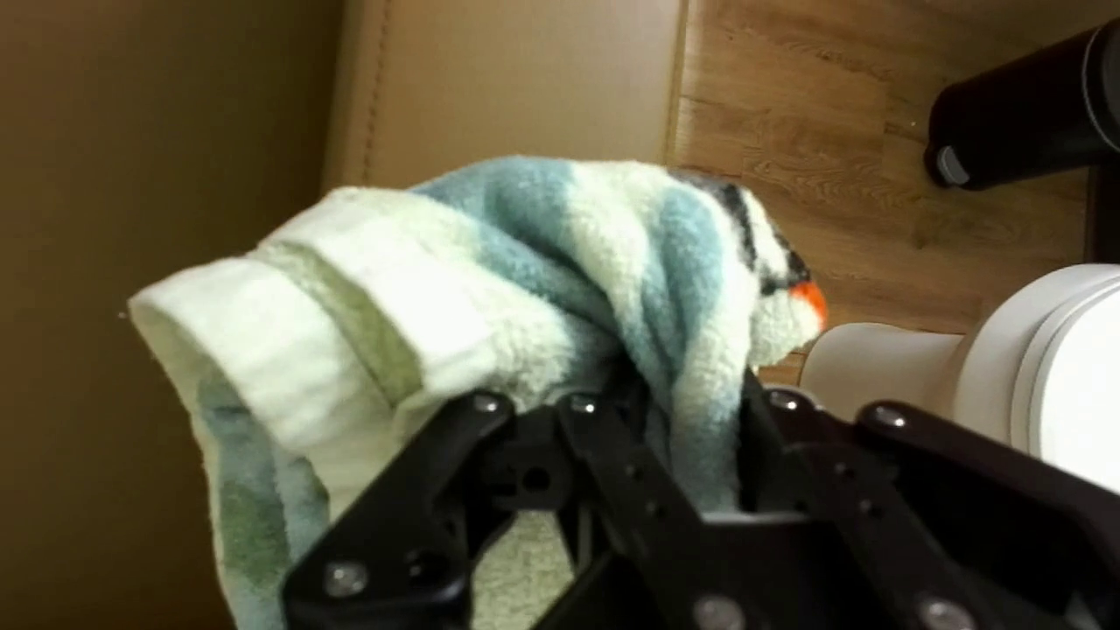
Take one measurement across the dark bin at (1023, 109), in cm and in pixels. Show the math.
True size ~ 19.2 cm
Edge pixels: (1015, 60), (1040, 176)
Size in pixels = sqrt((1040 - 1015)**2 + (176 - 60)**2) = 119 px
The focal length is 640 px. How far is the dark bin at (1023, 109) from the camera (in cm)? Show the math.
Distance from the camera = focal length * true size / size in pixels = 640 * 19.2 / 119 = 103.3 cm
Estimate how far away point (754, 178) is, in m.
1.028
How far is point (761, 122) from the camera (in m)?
1.035
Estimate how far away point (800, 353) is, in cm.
105.2
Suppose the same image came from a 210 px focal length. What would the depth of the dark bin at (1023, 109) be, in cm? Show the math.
Distance from the camera = focal length * true size / size in pixels = 210 * 19.2 / 119 = 33.9 cm
